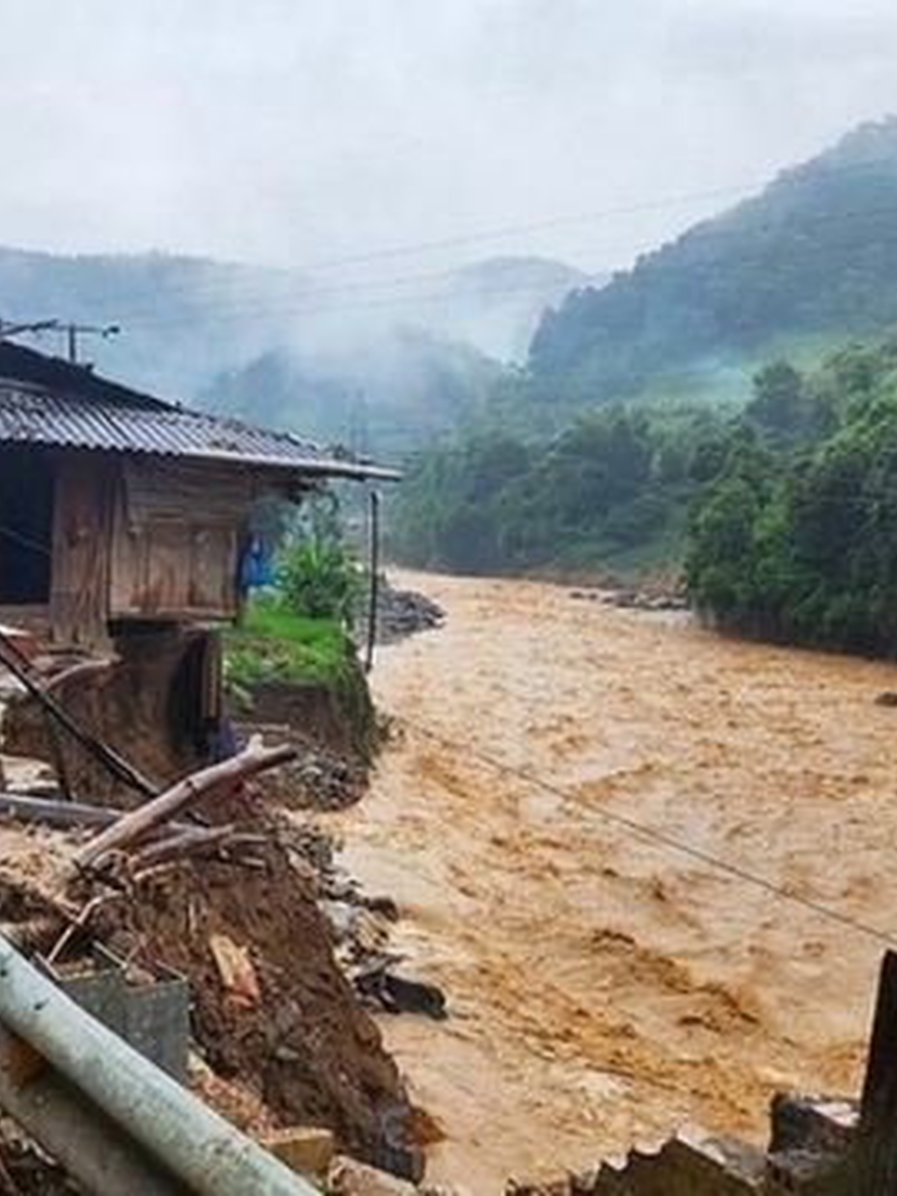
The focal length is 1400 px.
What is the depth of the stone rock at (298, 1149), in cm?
225.0
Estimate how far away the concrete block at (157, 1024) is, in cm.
273.6
